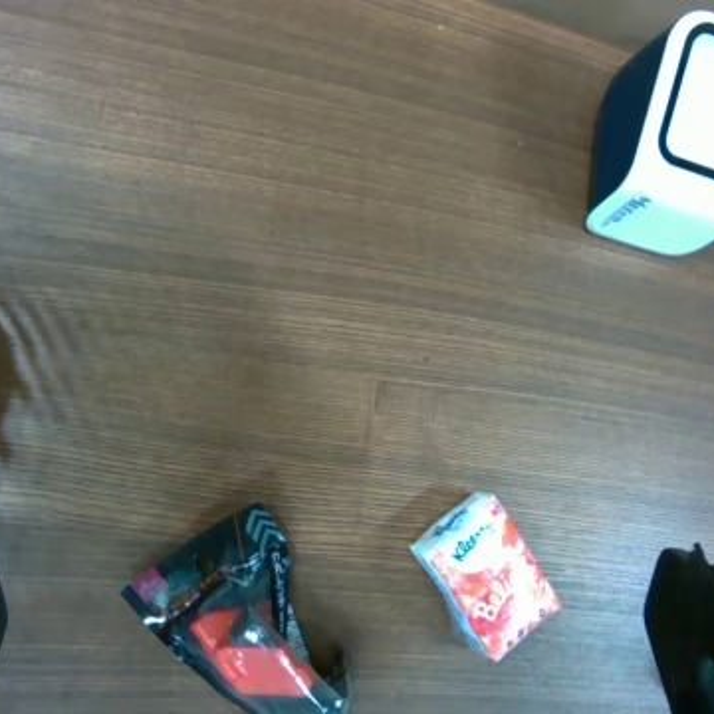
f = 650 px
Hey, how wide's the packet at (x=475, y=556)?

5.3 centimeters

